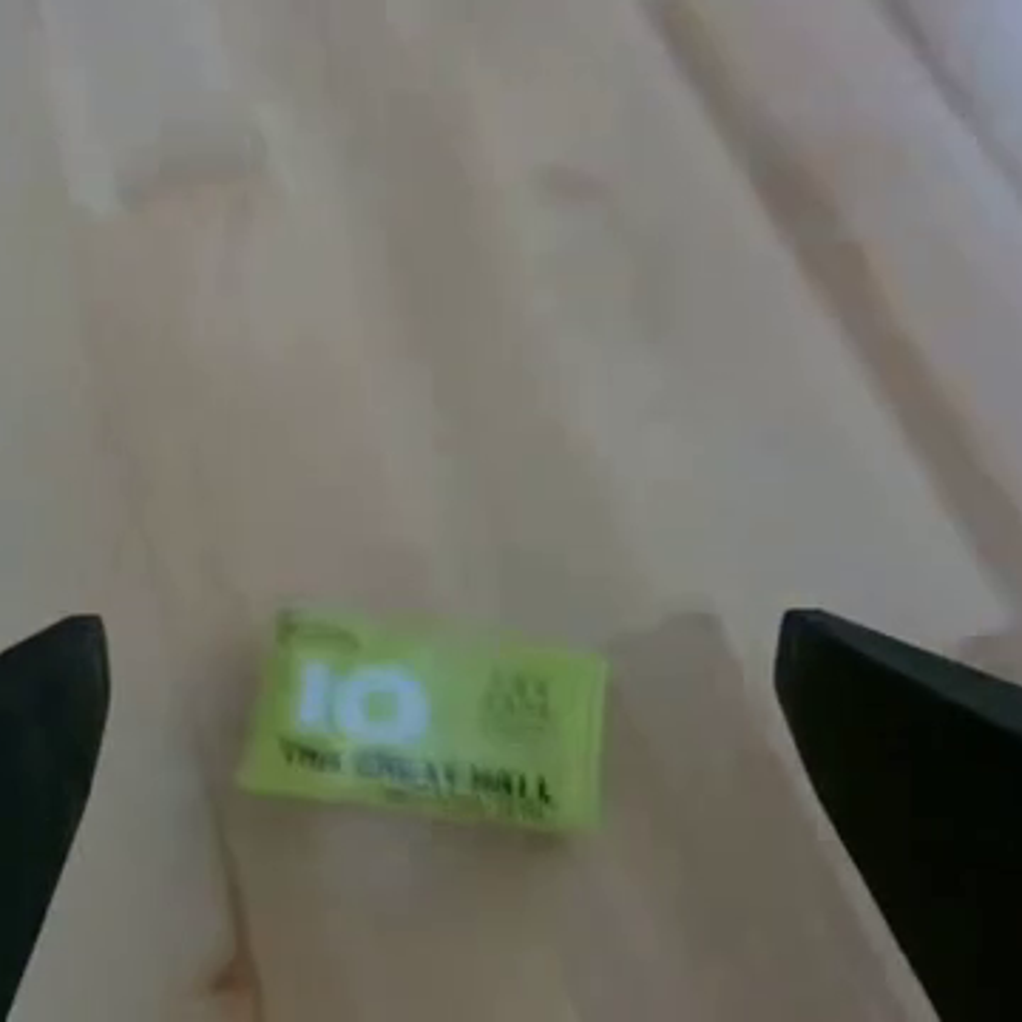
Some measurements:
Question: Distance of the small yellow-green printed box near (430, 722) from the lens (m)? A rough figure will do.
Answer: The depth is 0.14 metres.

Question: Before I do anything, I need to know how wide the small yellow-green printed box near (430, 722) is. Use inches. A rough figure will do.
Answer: I'd say 1 inch.

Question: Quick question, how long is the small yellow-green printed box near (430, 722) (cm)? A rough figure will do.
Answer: Roughly 5 centimetres.

